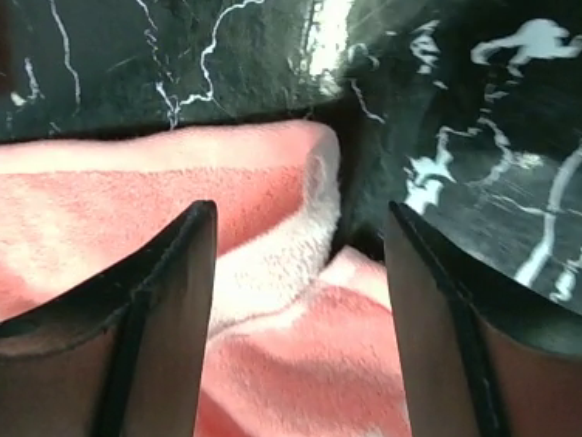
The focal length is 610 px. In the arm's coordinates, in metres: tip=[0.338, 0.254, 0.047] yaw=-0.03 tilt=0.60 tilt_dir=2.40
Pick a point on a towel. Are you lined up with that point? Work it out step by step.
Towel: pixel (302, 409)
Going straight down, the gripper lands at: (325, 186)
Offset right in the image ≈ -0.006 m
Offset up in the image ≈ -0.088 m
Image right, in the arm's axes = (cos(yaw), sin(yaw)) = (cos(-0.03), sin(-0.03)) = (1.000, -0.030)
Image up, in the arm's axes = (-sin(yaw), cos(yaw)) = (0.030, 1.000)
Move = offset right × image right + offset up × image up = -0.006 × (1.000, -0.030) + (-0.088) × (0.030, 1.000) = (-0.009, -0.088) m
New position = tip + move = (0.338, 0.254) + (-0.009, -0.088) = (0.329, 0.166) m
Length of the move = √((-0.009)² + (-0.088)²) = 0.088 m
Lined up (within 0.02 m)? 0.088 ≥ 0.02, so no
